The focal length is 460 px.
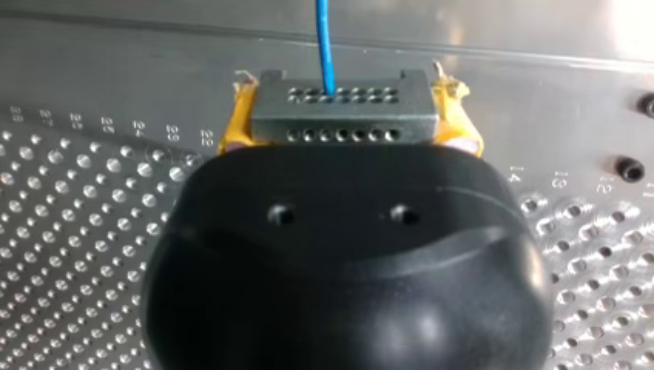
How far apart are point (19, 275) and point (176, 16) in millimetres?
236

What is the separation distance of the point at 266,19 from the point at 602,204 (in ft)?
0.60

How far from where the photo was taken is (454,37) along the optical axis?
204mm

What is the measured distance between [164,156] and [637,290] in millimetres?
263

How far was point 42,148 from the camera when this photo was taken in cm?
28.0

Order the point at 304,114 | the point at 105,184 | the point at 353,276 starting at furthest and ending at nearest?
the point at 105,184, the point at 304,114, the point at 353,276

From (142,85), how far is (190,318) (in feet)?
0.67

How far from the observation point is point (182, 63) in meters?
0.24

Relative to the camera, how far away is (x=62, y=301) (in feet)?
1.11

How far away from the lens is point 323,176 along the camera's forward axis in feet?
0.28

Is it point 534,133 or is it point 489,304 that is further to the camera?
point 534,133

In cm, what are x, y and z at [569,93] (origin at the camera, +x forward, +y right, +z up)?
(20.3, 10.7, 4.2)

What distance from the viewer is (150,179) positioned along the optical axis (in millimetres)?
273

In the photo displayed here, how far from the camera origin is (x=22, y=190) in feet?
0.98

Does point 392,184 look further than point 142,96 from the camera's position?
No

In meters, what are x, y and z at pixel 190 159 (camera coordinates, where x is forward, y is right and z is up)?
(0.261, -0.077, 0.017)

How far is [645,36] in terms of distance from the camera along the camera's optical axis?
18.8 centimetres

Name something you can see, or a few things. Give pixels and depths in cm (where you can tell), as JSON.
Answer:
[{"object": "grey connector", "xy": [344, 116], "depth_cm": 11.4}, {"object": "blue cable", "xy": [324, 47]}]
